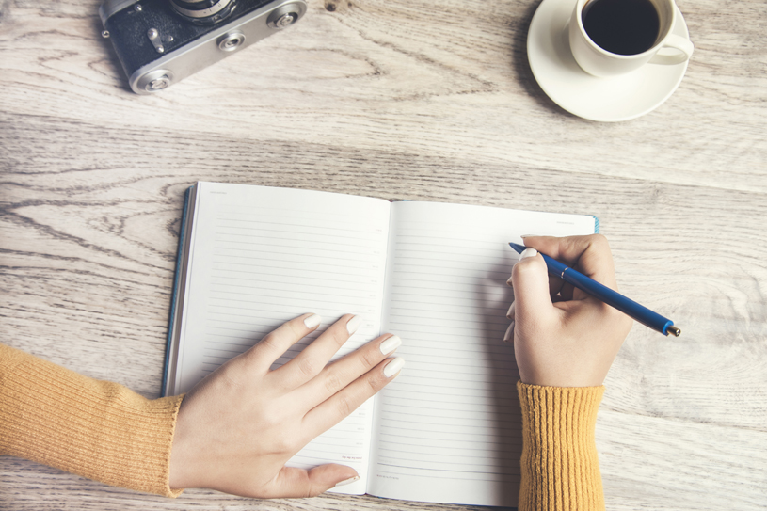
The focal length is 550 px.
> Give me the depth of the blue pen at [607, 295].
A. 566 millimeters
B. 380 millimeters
B. 380 millimeters
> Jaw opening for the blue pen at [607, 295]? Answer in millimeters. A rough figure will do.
10 millimeters
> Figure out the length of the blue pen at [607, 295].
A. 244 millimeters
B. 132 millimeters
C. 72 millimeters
B. 132 millimeters
